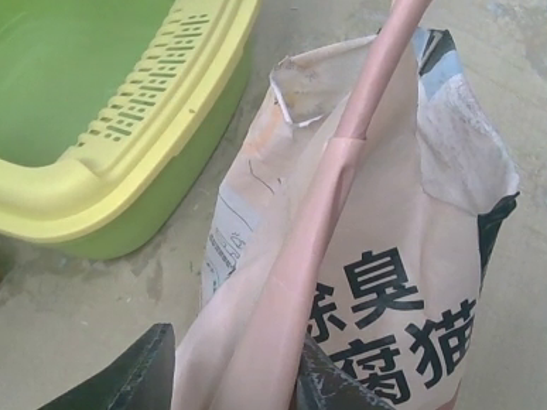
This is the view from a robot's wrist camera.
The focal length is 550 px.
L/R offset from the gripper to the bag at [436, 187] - right by 66 mm
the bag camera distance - 176 mm
